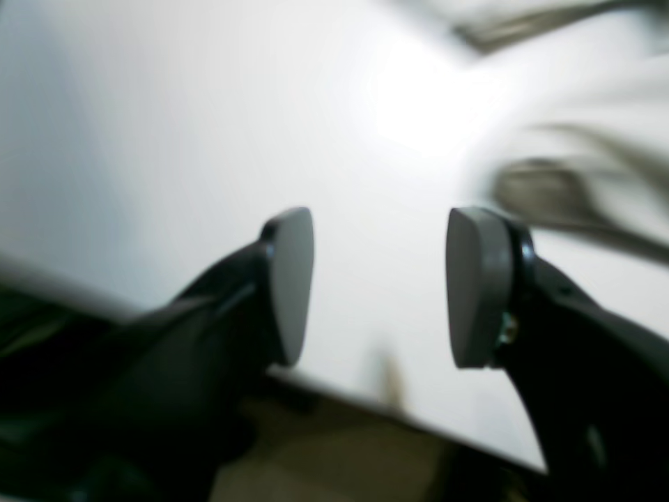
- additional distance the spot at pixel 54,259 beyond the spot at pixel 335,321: 3.3 cm.
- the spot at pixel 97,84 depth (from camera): 23.6 cm.
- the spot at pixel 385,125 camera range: 20.0 cm.
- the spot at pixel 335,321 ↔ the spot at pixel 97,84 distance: 19.3 cm.
